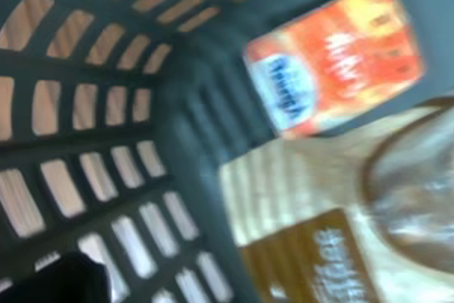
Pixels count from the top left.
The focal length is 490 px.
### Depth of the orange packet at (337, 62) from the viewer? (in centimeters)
24.8 cm

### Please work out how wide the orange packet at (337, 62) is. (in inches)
2.2 in

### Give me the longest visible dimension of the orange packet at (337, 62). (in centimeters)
8.3 cm

